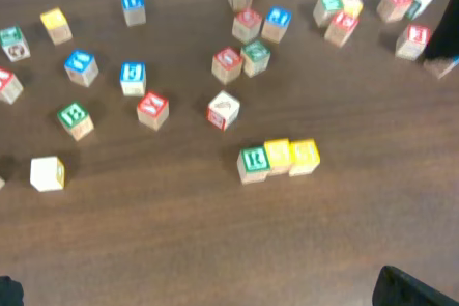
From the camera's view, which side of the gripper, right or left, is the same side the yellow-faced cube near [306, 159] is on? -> Right
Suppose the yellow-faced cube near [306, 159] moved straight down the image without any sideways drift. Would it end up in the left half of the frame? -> No
